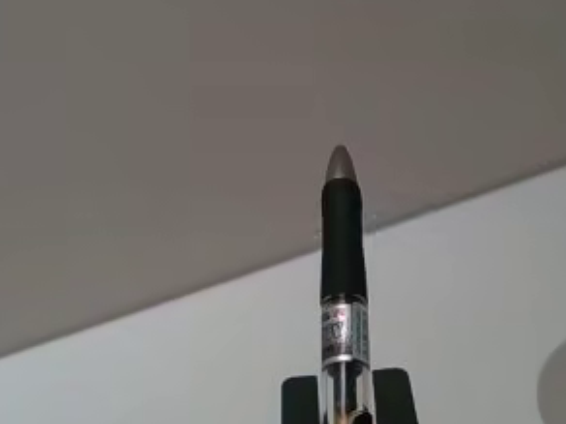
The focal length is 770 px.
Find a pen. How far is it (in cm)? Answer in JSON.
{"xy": [342, 289], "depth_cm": 18.1}
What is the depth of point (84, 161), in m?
0.334
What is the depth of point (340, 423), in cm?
16.2
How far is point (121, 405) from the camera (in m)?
0.321
